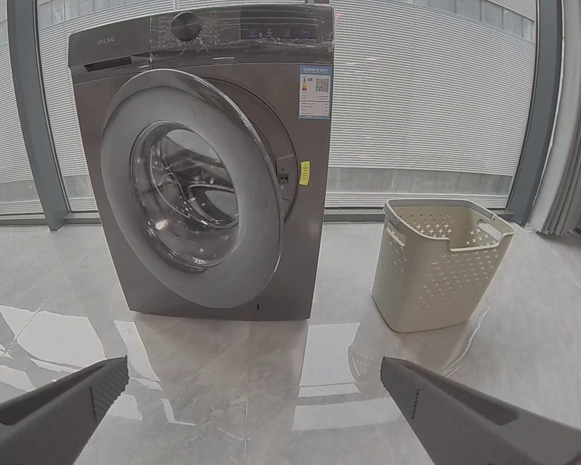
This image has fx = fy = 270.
farther from camera (point [132, 309] vs point [24, 204])	Point [24, 204].
point [342, 97] camera depth	1219 millimetres.
point [245, 199] depth from viewpoint	406 millimetres.
real distance point [342, 97] to point [391, 107]	269 millimetres.
range to point [121, 351]	662 millimetres.
point [391, 107] distance from viewpoint	1276 millimetres.
measured distance point [24, 204] to point [132, 309]	1388 millimetres.
